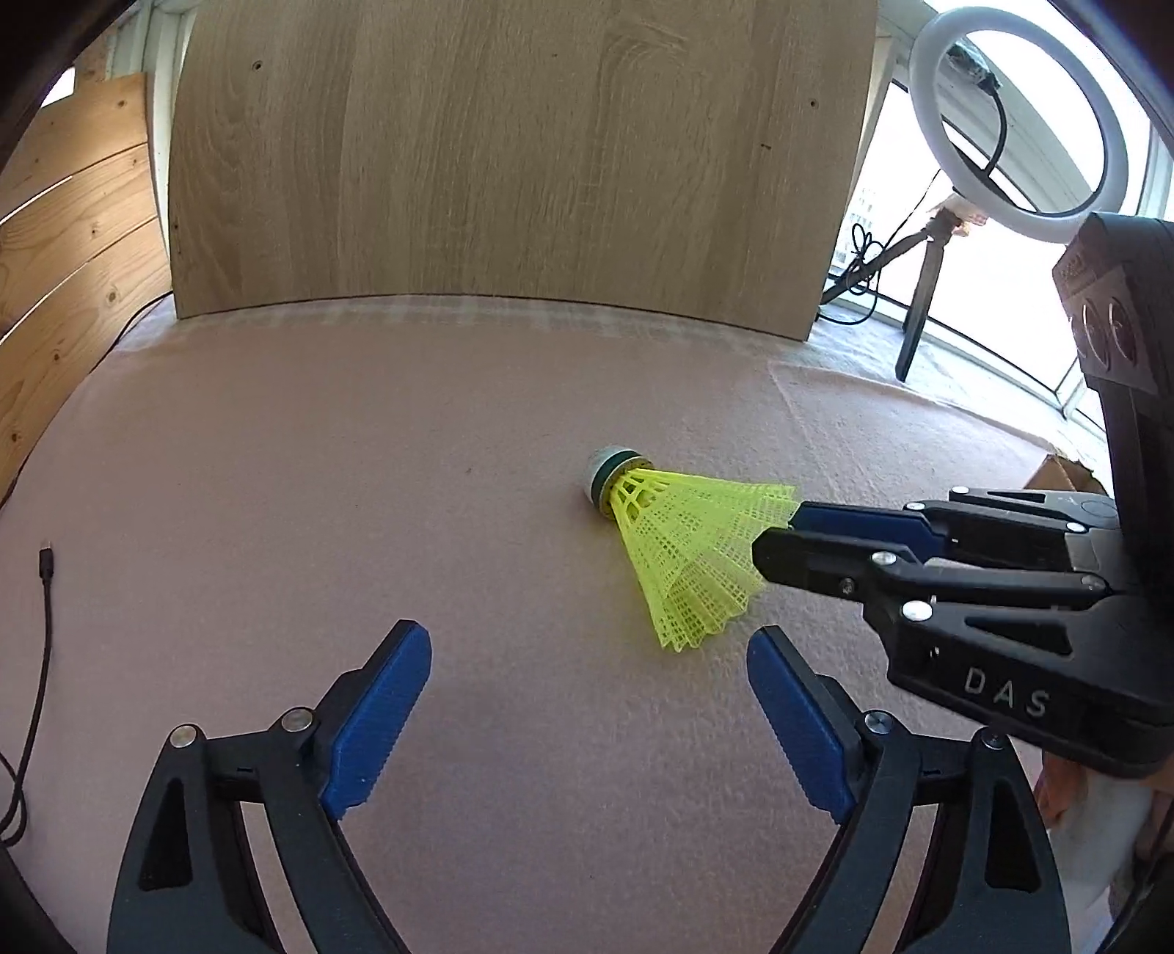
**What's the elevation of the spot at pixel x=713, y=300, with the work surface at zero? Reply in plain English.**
Its height is 1.6 centimetres.

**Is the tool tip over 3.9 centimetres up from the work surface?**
No

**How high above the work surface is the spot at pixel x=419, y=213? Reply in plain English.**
Its height is 6.0 centimetres.

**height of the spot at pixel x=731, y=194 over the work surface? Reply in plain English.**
It's 10.1 centimetres up.

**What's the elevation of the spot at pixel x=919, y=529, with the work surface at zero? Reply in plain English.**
It's 6.3 centimetres up.

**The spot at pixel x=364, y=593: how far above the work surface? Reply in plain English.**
Its height is 0.0 centimetres.

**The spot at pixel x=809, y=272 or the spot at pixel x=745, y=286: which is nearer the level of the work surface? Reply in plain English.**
The spot at pixel x=745, y=286 is lower.

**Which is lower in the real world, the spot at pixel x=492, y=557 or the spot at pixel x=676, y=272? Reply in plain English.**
The spot at pixel x=492, y=557 is lower.

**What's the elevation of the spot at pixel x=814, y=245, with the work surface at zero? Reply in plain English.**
It's 8.3 centimetres up.

